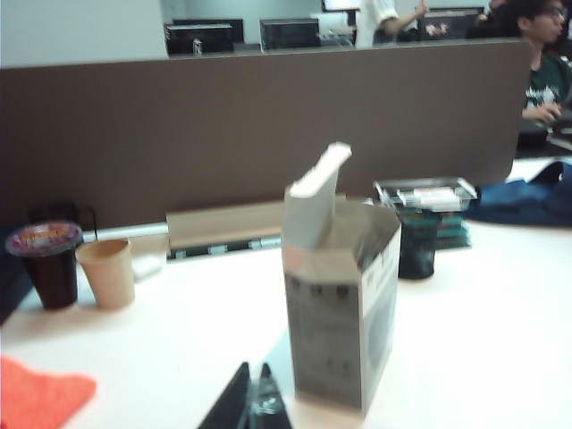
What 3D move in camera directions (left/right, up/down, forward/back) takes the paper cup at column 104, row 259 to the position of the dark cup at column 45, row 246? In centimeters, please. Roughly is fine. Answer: left by 5, up by 3, back by 6
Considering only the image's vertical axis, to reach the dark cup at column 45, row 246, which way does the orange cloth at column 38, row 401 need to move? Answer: up
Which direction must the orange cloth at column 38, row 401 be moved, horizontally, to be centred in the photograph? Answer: right
